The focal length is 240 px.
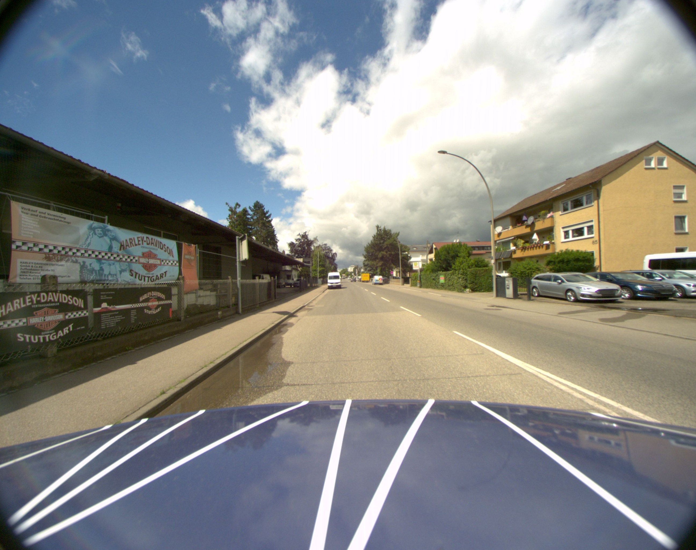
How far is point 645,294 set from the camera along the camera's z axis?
11.8 metres

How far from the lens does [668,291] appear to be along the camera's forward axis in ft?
37.7

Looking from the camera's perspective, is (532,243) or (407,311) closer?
(407,311)

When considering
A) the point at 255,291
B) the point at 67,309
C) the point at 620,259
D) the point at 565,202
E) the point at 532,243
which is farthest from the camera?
the point at 532,243

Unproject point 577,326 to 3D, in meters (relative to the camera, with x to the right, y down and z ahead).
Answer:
(7.28, 1.56, 7.80)

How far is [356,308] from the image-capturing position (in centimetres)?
1369

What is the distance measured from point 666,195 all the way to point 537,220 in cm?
890

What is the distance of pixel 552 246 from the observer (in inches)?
995

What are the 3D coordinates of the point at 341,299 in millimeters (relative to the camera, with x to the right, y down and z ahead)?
(-674, 1728, 19947)

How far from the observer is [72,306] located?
13.3ft

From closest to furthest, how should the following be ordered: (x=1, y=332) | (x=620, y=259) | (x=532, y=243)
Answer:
(x=1, y=332), (x=620, y=259), (x=532, y=243)

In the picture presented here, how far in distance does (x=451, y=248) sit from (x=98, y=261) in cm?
2422

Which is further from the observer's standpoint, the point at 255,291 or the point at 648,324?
the point at 255,291

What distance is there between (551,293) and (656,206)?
1769 centimetres

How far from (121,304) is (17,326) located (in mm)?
1617

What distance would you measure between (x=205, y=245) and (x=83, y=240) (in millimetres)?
11365

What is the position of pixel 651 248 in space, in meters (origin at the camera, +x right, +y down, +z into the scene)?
(25.69, -2.47, 20.75)

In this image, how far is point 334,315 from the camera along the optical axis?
11437 mm

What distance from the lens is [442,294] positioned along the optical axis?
21.1 metres

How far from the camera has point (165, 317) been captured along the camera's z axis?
6.12 m

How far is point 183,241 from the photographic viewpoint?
15.0 metres

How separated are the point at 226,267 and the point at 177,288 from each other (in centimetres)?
1495

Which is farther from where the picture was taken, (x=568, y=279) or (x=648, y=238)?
(x=648, y=238)
